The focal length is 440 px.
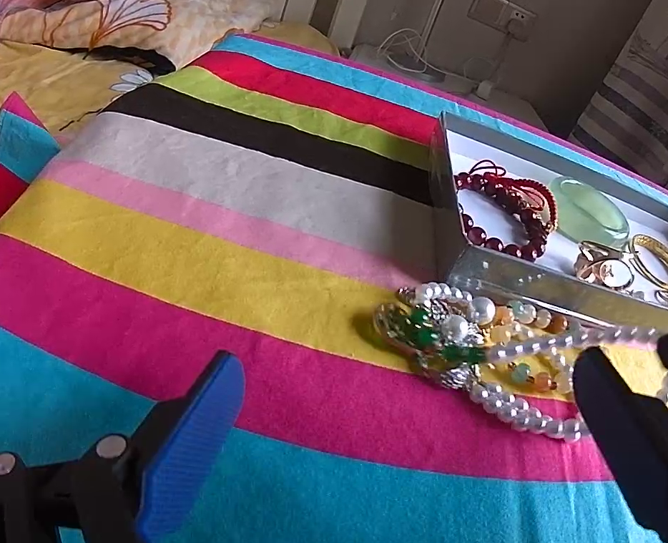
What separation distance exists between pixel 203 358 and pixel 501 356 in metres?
0.13

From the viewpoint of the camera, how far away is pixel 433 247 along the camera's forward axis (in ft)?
0.80

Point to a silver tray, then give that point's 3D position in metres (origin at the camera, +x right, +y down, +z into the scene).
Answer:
(554, 285), at (0.111, 0.008, 0.204)

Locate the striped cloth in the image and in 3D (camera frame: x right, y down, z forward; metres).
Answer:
(197, 267), at (-0.062, -0.001, 0.192)

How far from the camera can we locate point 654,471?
0.201 ft

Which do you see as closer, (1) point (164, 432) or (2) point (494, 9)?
(1) point (164, 432)

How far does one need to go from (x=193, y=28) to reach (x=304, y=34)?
1.057ft

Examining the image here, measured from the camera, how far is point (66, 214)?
19.0 centimetres

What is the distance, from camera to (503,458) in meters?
0.16

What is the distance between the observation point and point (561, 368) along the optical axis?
0.19m

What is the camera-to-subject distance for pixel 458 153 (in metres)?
0.34

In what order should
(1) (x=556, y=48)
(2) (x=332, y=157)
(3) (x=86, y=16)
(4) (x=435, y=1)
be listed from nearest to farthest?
(2) (x=332, y=157)
(3) (x=86, y=16)
(4) (x=435, y=1)
(1) (x=556, y=48)

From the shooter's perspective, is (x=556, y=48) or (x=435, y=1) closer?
(x=435, y=1)

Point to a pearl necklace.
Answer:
[526, 410]

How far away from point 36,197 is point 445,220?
0.23 m

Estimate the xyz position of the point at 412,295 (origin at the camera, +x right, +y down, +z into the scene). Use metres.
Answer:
(0.036, 0.011, 0.200)

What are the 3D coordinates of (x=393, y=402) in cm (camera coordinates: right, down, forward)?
(2.2, 5.2, 16.8)

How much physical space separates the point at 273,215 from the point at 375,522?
15.6 centimetres

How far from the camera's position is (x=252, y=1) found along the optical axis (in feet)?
2.86

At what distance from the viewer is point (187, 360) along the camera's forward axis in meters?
0.16
